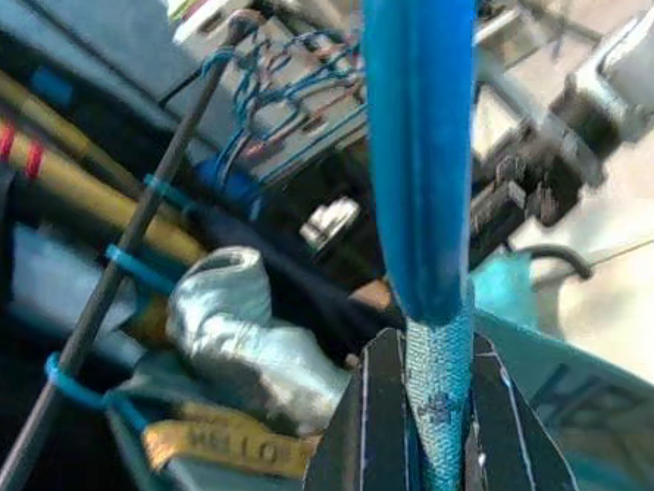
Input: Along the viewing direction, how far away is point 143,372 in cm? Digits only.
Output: 58
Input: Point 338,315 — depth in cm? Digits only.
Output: 59
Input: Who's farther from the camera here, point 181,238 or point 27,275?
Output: point 181,238
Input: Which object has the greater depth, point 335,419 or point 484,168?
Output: point 484,168
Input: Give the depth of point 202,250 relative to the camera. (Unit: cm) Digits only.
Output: 66
